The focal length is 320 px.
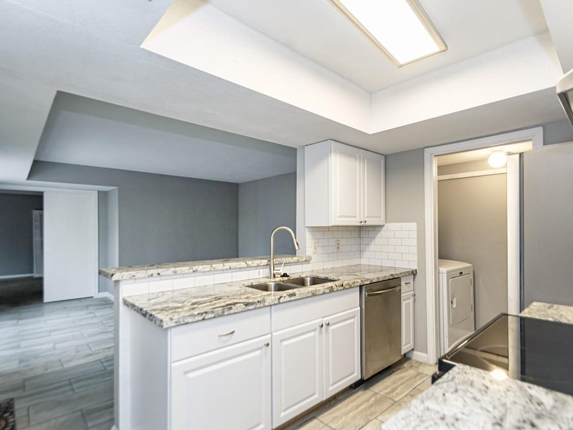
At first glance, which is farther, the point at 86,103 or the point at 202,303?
the point at 86,103

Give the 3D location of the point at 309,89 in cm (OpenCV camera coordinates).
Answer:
(16, -84, 217)

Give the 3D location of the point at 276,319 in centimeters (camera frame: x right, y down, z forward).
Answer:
(-6, 65, 199)

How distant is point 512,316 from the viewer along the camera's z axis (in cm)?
145

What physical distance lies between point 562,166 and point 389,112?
3.99 feet

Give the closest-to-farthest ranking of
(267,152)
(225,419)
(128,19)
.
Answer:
(128,19) < (225,419) < (267,152)

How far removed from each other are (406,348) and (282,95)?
8.40 ft

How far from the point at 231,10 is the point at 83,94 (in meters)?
1.00

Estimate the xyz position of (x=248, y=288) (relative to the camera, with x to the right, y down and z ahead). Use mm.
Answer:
(-261, 509, 2244)

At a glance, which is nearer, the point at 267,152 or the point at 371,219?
the point at 371,219

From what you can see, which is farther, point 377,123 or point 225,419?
point 377,123

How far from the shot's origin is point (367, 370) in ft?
8.61

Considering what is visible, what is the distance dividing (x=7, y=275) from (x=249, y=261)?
950 cm

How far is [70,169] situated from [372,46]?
5.16 m

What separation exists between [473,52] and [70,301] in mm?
6968

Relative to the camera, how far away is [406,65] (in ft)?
7.24

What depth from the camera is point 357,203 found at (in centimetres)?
315

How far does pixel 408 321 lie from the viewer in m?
3.12

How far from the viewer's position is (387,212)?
3492 mm

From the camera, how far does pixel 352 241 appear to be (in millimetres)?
3592

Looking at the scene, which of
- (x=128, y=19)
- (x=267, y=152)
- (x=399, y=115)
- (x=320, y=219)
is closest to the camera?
(x=128, y=19)

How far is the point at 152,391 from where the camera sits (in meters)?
1.71

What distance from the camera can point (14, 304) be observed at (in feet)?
18.7
